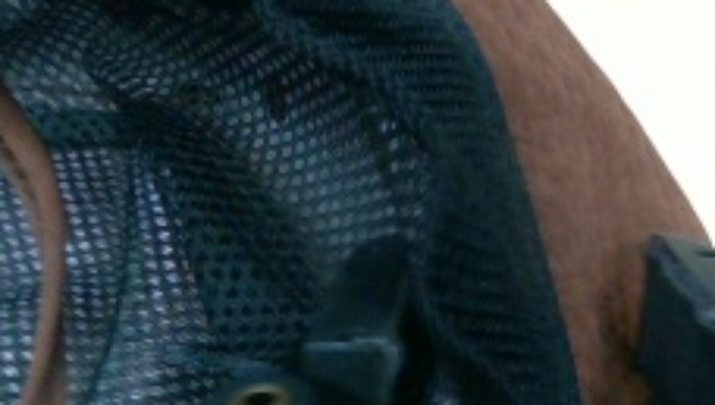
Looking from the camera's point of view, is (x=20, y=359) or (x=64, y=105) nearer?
(x=20, y=359)

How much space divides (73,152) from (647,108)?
0.131 metres

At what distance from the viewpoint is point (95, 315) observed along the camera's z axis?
125 mm

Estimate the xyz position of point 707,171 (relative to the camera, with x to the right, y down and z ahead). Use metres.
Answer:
(0.086, -0.008, 0.158)

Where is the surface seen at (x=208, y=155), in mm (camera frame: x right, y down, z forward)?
(-27, -9, 137)

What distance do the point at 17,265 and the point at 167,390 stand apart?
3.8cm

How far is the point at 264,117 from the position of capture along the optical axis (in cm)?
13.1

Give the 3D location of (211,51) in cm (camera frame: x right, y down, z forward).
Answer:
(-2.6, -2.7, 13.3)

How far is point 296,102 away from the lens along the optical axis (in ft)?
0.412

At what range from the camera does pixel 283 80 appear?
12.6cm

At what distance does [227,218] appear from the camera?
0.132 metres

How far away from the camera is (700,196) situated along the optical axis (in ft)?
0.509

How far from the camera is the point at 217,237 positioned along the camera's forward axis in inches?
5.16

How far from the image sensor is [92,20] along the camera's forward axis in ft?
0.445

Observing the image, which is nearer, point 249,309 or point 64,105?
point 249,309

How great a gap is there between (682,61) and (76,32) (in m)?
0.141

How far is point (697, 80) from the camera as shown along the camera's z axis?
0.171m

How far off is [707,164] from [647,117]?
0.019 meters

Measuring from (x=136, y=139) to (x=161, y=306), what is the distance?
0.036m

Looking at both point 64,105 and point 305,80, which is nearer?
point 305,80

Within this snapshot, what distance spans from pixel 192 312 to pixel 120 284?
0.046ft
